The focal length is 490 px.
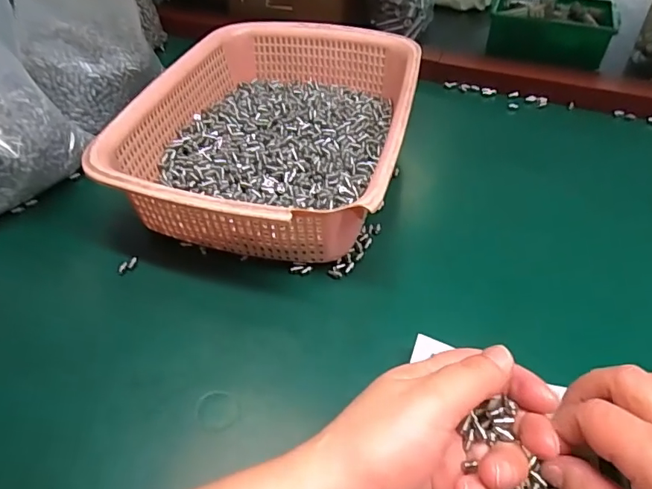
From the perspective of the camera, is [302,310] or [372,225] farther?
[372,225]

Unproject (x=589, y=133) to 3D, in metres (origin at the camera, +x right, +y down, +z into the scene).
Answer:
(0.282, -0.119, 0.527)

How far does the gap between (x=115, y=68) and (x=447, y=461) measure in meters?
0.436

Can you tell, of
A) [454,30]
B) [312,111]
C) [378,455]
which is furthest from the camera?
[454,30]

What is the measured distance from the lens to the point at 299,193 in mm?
390

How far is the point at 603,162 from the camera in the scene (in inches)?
20.00

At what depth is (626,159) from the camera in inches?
19.86

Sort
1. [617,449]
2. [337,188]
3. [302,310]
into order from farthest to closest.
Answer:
[337,188] → [302,310] → [617,449]

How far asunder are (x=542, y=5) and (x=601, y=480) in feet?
1.785

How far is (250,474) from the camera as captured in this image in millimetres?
195

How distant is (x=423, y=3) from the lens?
62.9cm

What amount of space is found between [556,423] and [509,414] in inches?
1.79

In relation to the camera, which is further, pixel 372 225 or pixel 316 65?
pixel 316 65

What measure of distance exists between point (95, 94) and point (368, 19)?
35.8cm

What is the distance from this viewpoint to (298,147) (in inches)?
16.86

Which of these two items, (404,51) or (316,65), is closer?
(404,51)

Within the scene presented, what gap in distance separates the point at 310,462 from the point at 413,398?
0.160 feet

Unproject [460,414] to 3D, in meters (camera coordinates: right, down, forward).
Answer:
(0.055, 0.070, 0.203)

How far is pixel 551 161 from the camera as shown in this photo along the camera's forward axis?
51.7cm

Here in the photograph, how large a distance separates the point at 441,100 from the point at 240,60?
0.748ft

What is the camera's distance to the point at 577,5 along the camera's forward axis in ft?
2.000

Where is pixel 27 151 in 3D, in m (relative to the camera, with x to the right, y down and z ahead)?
(-0.223, -0.069, 0.367)

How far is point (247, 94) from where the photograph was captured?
1.694 feet
